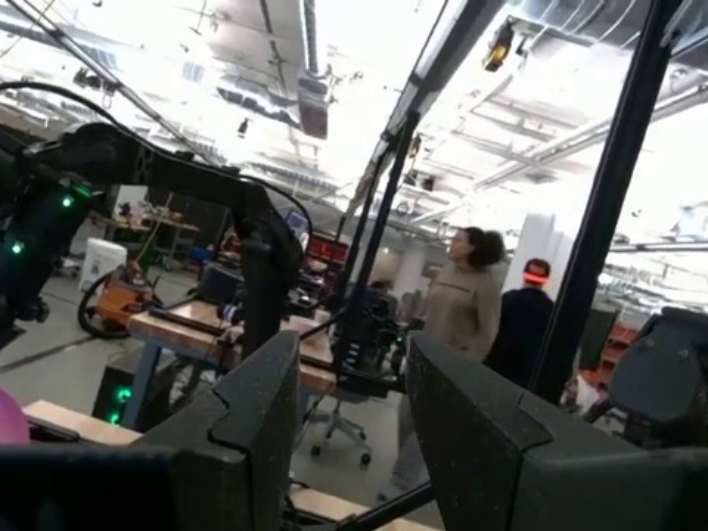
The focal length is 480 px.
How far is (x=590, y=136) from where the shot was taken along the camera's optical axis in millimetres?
3929

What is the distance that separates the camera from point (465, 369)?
0.280ft

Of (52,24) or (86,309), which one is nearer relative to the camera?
(86,309)

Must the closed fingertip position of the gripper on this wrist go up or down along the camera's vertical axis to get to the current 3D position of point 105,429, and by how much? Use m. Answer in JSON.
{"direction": "down", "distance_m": 0.260}

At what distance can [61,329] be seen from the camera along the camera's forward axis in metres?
3.70

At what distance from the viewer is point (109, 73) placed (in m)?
4.99

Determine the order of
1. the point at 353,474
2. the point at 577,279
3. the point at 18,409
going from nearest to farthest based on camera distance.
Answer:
the point at 18,409
the point at 577,279
the point at 353,474

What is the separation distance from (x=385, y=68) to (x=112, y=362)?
3.13 meters

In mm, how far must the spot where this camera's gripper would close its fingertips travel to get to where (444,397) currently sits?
31

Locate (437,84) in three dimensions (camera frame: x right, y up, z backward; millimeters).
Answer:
(437, 959, -2580)

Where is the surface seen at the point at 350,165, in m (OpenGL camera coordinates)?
(-0.053, 1.129, -5.456)

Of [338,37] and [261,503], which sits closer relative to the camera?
[261,503]

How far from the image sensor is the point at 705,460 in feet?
0.13

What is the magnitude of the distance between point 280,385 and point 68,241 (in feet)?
1.49

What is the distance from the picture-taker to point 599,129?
12.495ft

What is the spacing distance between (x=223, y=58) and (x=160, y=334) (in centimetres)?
403.9

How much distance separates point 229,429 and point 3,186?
0.45m

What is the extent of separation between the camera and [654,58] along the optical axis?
0.66 m

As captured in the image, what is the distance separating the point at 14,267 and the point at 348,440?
3.39 meters

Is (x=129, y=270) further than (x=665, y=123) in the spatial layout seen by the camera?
Yes

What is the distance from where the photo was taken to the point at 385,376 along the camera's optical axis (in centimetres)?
194.0

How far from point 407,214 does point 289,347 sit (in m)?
5.73

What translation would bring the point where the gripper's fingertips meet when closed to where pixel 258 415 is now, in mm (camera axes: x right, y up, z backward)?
(-14, -1, 45)

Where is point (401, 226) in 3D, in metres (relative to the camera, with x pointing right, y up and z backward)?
(0.560, 0.466, -5.800)

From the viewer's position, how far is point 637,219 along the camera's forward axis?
4.87m

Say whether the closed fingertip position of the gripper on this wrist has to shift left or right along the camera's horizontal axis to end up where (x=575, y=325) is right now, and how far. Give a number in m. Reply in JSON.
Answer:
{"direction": "right", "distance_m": 0.297}

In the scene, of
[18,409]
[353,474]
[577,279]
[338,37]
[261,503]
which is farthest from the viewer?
[338,37]
